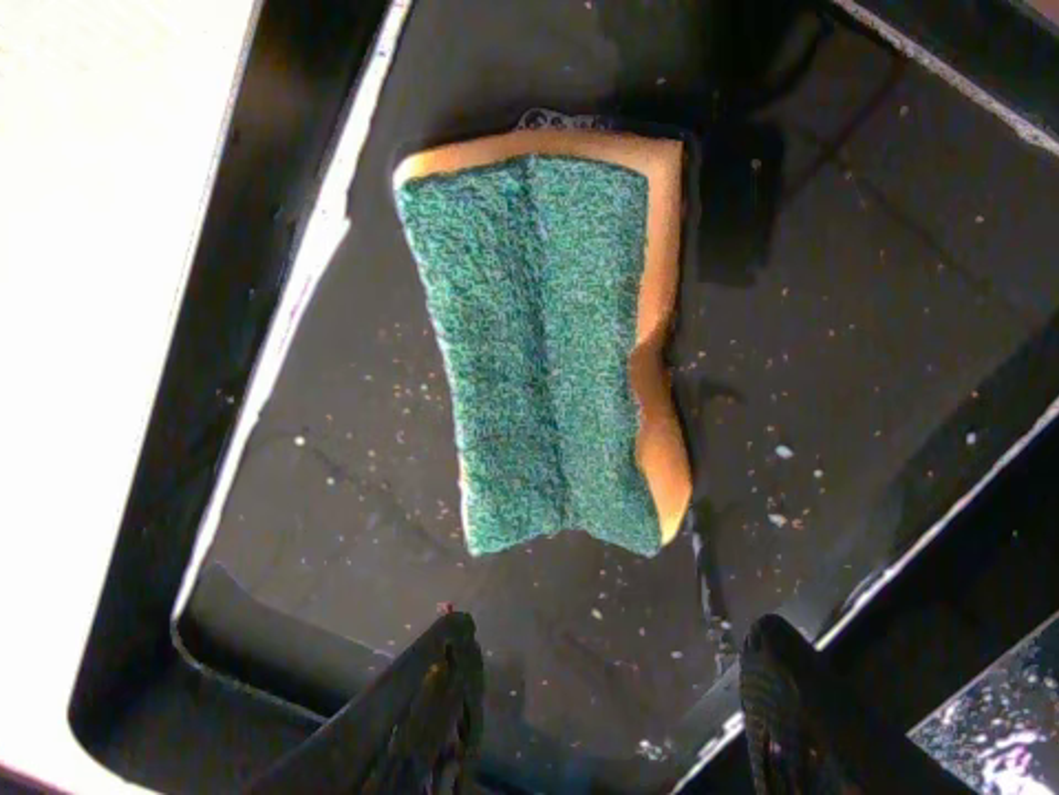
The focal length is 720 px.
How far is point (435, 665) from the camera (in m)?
0.076
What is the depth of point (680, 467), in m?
0.171
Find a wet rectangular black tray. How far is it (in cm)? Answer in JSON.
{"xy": [921, 272], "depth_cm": 16.2}
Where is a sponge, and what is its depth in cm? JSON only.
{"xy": [539, 208], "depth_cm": 12.8}
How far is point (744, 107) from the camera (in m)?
0.149
